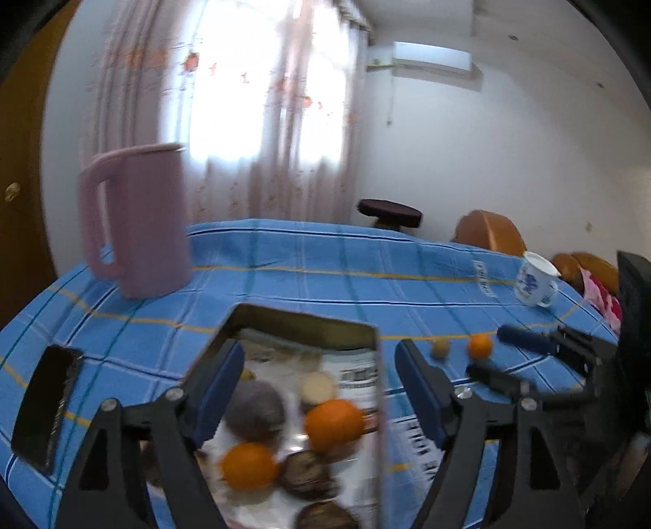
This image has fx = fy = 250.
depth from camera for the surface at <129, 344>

214 mm

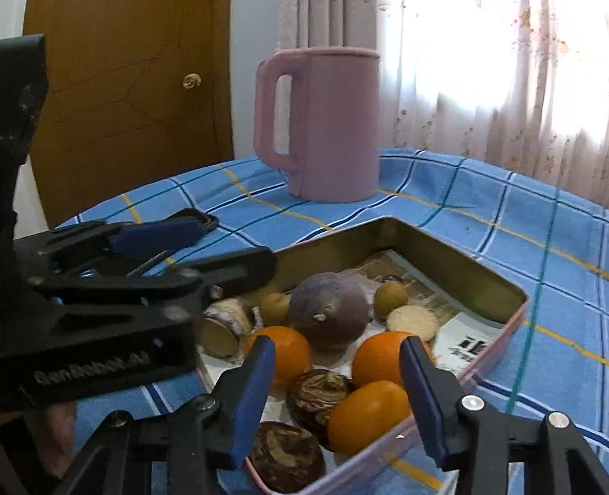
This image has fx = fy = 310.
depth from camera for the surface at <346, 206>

395 mm

